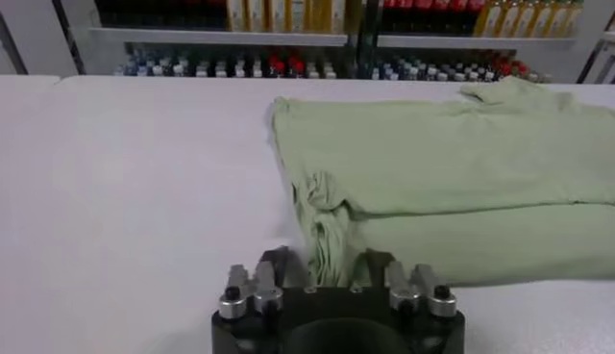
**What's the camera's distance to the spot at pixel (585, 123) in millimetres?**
469 millimeters

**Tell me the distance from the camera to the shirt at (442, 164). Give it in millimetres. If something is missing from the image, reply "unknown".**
357 millimeters

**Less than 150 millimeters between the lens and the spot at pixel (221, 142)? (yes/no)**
No

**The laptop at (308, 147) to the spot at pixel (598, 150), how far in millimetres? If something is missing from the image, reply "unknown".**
unknown

